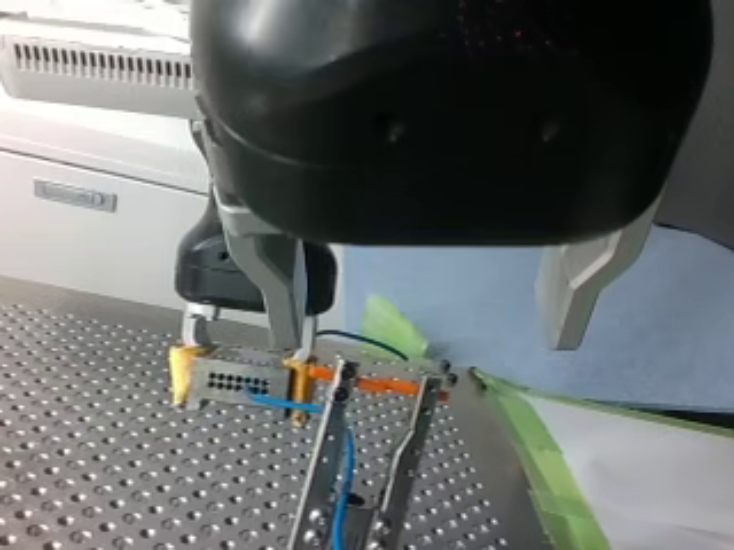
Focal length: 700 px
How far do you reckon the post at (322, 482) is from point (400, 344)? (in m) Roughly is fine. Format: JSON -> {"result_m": 0.53}
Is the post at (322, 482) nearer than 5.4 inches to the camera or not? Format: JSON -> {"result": false}
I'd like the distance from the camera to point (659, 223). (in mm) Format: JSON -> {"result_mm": 1239}
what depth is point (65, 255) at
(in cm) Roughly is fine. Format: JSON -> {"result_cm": 109}
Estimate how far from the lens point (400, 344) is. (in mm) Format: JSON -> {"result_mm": 727}
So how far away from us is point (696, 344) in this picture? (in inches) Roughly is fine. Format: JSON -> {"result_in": 34}
